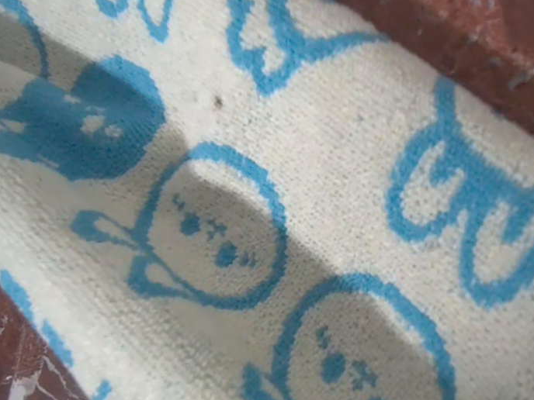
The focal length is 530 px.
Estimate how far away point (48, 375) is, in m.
0.21
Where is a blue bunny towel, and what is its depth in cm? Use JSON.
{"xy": [341, 297], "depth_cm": 13.1}
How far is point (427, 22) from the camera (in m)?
0.14
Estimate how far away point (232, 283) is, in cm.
14.1
